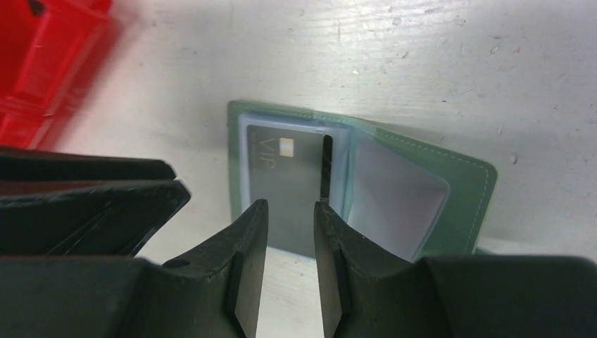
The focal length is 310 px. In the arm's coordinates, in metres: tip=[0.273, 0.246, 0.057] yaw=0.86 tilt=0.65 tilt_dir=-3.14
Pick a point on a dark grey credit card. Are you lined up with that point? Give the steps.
Dark grey credit card: pixel (288, 153)
Where the gripper would land if it went straight down: (318, 178)
Offset right in the image ~ -0.019 m
Offset up in the image ~ 0.013 m
Image right, in the arm's axes = (cos(yaw), sin(yaw)) = (cos(0.86), sin(0.86)) = (0.652, 0.758)
Image up, in the arm's axes = (-sin(yaw), cos(yaw)) = (-0.758, 0.652)
Move = offset right * image right + offset up * image up = -0.019 * (0.652, 0.758) + 0.013 * (-0.758, 0.652) = (-0.022, -0.006) m
Target = tip + move = (0.273, 0.246) + (-0.022, -0.006) = (0.251, 0.240) m
Length of the move = sqrt((-0.022)**2 + (-0.006)**2) = 0.023 m
Lined up (within 0.02 m)? 0.023 >= 0.02, so no
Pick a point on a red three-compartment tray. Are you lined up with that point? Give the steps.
Red three-compartment tray: pixel (53, 29)
Where the gripper would land if it went straight down: (318, 178)
Offset right in the image ~ -0.172 m
Offset up in the image ~ 0.080 m
Image right, in the arm's axes = (cos(yaw), sin(yaw)) = (cos(0.86), sin(0.86)) = (0.652, 0.758)
Image up, in the arm's axes = (-sin(yaw), cos(yaw)) = (-0.758, 0.652)
Move = offset right * image right + offset up * image up = -0.172 * (0.652, 0.758) + 0.080 * (-0.758, 0.652) = (-0.173, -0.078) m
Target = tip + move = (0.273, 0.246) + (-0.173, -0.078) = (0.100, 0.168) m
Length of the move = sqrt((-0.173)**2 + (-0.078)**2) = 0.190 m
Lined up (within 0.02 m)? 0.190 >= 0.02, so no
